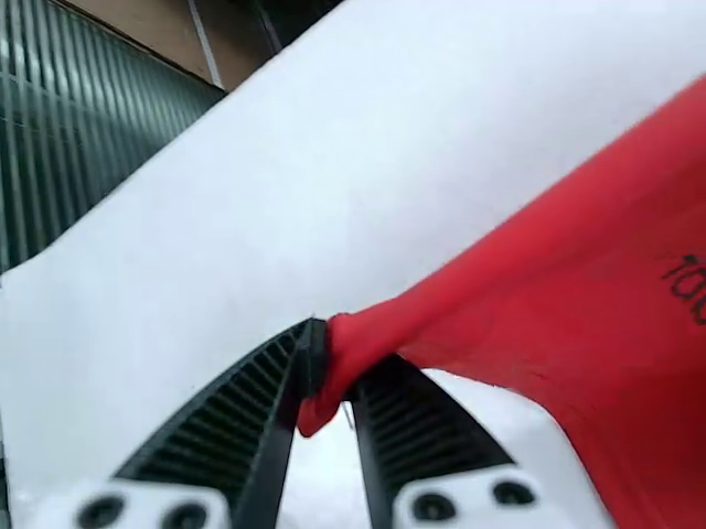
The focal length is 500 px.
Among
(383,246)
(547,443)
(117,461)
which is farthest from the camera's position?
(117,461)

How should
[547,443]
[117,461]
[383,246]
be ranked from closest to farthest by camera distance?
[547,443] → [383,246] → [117,461]

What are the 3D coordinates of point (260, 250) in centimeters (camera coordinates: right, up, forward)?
(-6.7, 1.0, 36.3)

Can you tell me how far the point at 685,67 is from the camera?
0.252 meters

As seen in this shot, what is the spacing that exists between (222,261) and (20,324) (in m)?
0.264

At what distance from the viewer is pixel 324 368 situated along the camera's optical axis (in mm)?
120

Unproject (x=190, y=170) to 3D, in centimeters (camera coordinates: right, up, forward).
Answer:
(-13.5, 7.8, 41.5)

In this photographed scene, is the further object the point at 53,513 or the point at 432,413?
the point at 432,413

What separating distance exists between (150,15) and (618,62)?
137.9 cm

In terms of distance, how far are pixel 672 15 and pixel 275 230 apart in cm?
26.7

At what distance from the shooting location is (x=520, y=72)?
0.295 m

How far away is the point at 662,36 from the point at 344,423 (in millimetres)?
269

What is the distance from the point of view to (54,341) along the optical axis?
1.516 feet

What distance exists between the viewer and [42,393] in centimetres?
45.6

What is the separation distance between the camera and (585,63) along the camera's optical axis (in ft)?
0.912

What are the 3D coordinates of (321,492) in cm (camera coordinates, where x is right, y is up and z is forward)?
(-1.7, -12.7, 27.9)

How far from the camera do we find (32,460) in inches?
17.55

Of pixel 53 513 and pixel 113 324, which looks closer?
pixel 53 513

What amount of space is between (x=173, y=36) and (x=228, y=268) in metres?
1.247

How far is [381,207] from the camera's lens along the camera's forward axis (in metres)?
0.321

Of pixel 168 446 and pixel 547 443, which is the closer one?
pixel 168 446

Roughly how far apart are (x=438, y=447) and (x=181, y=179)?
0.380 metres

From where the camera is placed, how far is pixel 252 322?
1.161ft
